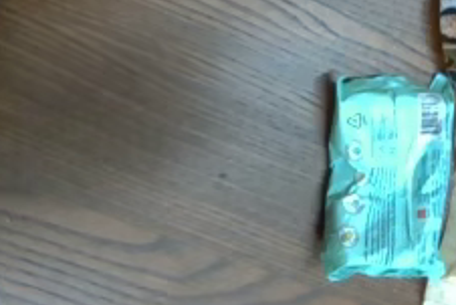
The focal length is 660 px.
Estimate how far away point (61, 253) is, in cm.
37.4
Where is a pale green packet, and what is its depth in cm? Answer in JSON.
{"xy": [392, 126], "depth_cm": 38.4}
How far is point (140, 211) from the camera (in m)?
0.381
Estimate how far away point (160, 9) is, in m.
0.377
